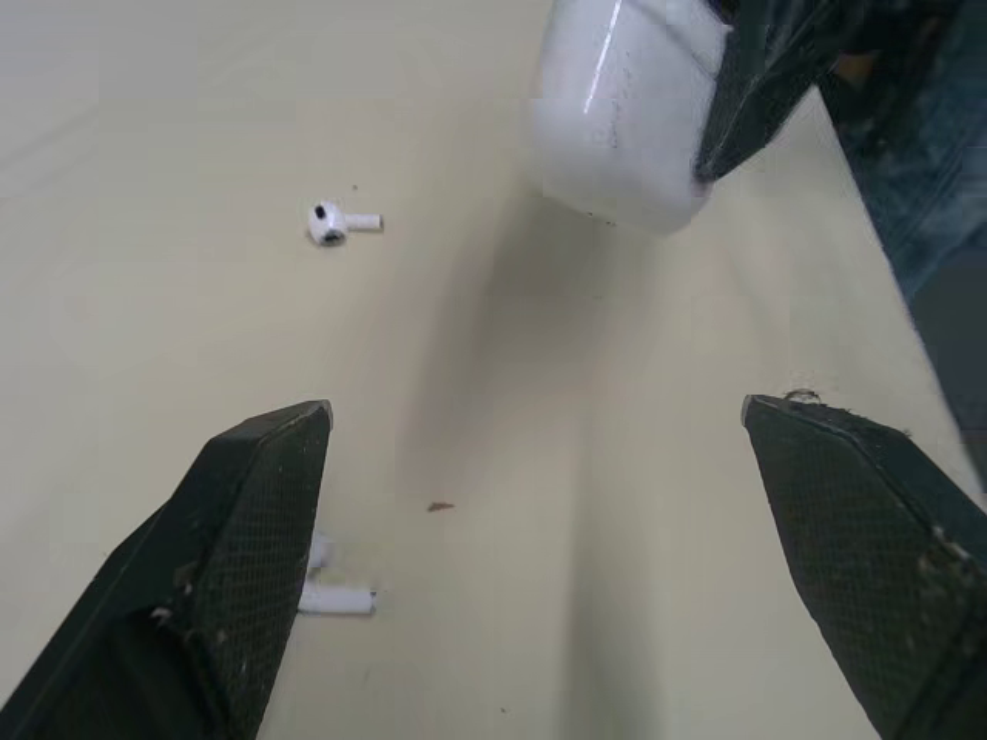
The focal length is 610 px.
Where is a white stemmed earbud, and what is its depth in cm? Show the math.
Location: (330, 224)
Edges: (309, 223), (381, 223)
Size in the image = 381 - 309 = 72 px
Physical size ≈ 2.9 cm
Distance from the camera = focal length × physical size / size in the image = 610 × 2.9 / 72 = 24.6 cm
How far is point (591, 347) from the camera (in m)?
0.21
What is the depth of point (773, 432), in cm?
9.2
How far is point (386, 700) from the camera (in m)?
0.13
